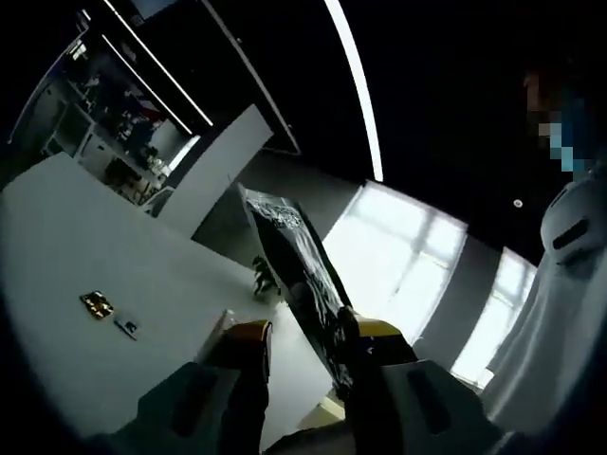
Input: Range to the long ceiling light strip at 358,84?
Output: That's 1.46 meters.
Input: I'd like the distance from the camera to the spot at pixel 377,254.
Output: It's about 2.57 meters away.
Input: If you measured from the camera, would the spot at pixel 213,113 or the spot at pixel 412,295 be closer?
Output: Closer: the spot at pixel 412,295
Input: Depth to the spot at pixel 446,265, please.
Output: Somewhere near 2.14 meters.
Input: Would the spot at pixel 295,136 be farther from the viewpoint than the spot at pixel 164,222? (yes/no)
Output: yes
Input: How far is the spot at pixel 295,136 to the long ceiling light strip at 358,84?
Output: Best guess: 2.01 meters.
Input: what depth is the spot at pixel 369,245 at
Output: Approximately 2.65 meters.
